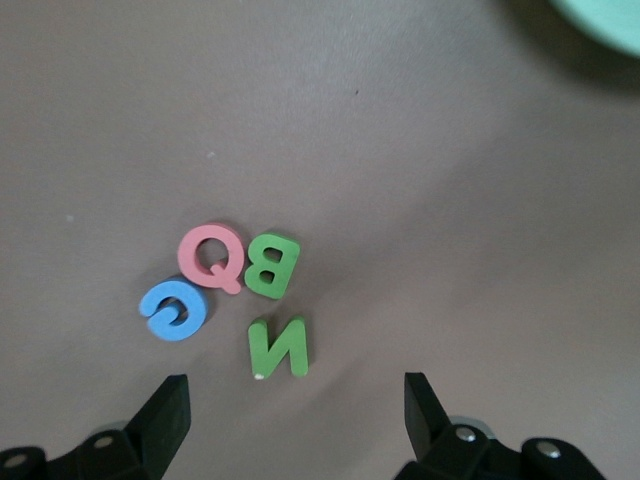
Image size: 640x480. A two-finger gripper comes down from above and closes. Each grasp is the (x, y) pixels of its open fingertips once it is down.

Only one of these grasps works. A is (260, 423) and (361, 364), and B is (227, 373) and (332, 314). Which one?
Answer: B

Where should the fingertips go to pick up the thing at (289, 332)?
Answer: [[230, 350], [326, 339]]

